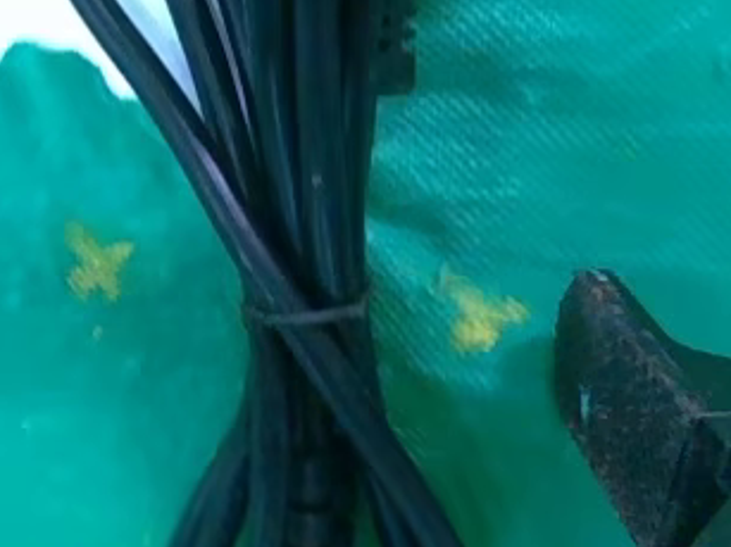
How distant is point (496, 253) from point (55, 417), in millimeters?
86 mm
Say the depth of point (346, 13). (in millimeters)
147 mm
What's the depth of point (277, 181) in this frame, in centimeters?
15.1 cm
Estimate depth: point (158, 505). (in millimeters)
192 mm
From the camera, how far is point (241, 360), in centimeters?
18.5 cm
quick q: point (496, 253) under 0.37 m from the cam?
Yes
